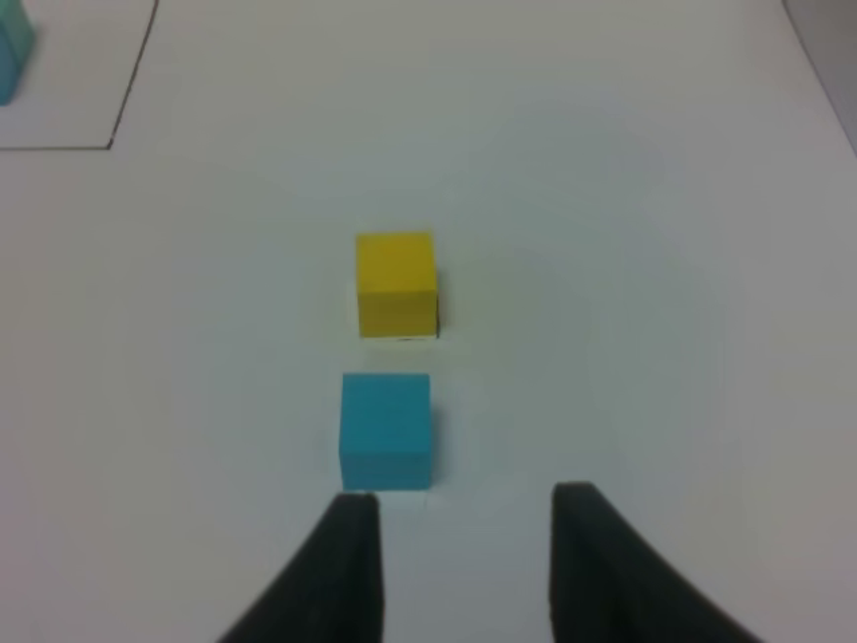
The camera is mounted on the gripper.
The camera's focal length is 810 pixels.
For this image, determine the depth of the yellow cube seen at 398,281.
around 40.8 cm

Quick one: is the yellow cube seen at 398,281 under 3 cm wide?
nope

